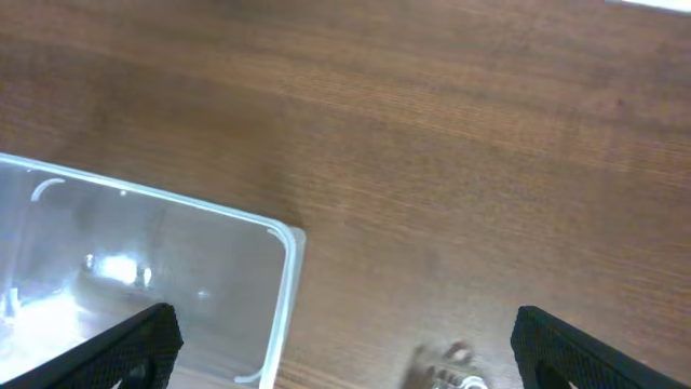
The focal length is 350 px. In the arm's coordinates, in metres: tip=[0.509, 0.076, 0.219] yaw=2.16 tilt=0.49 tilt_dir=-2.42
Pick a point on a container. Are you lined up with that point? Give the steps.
Container: pixel (116, 246)
Going straight down, the gripper lands at: (361, 245)
Error right in the picture ≈ -0.240 m
Error up in the picture ≈ -0.005 m
Picture right, in the arm's axes = (cos(yaw), sin(yaw)) = (cos(2.16), sin(2.16)) = (-0.556, 0.831)
Picture up, in the arm's axes = (-sin(yaw), cos(yaw)) = (-0.831, -0.556)
Move = error right · picture right + error up · picture up = -0.240 · (-0.556, 0.831) + (-0.005) · (-0.831, -0.556) = (0.138, -0.197) m
Goal = tip + move = (0.509, 0.076) + (0.138, -0.197) = (0.647, -0.121) m
Length of the move = √(0.138² + (-0.197)²) = 0.241 m
Lined up (within 0.02 m)? 0.241 ≥ 0.02, so no
